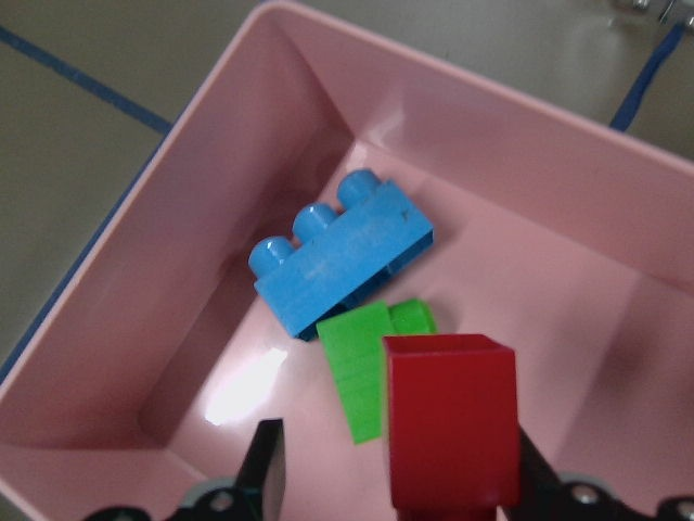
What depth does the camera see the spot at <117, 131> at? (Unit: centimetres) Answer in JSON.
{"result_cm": 35.3}
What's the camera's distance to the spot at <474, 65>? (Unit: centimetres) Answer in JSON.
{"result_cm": 32.0}
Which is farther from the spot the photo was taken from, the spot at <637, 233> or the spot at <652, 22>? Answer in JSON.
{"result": "spot at <652, 22>"}
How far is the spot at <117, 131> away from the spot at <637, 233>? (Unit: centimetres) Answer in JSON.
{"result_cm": 32.9}
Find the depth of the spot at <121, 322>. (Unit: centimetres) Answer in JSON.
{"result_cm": 25.0}
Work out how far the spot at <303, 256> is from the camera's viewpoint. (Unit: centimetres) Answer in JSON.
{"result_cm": 27.0}
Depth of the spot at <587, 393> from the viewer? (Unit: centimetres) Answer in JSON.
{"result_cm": 26.3}
